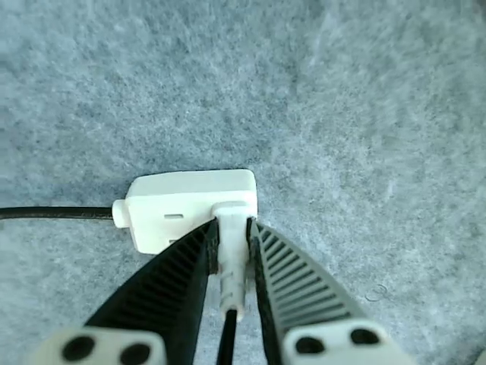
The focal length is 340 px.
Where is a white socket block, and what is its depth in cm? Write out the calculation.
Location: (164, 205)
Edge pixels: (117, 227), (253, 176)
Apparent size = √((253 − 117)² + (227 − 176)²) = 145 px
Physical size ≈ 5.4 cm
Depth = focal length × physical size ÷ apparent size = 340 × 5.4 ÷ 145 = 12.7 cm
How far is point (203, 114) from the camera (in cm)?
11.2
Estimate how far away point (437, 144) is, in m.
0.108
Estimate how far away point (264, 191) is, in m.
0.122
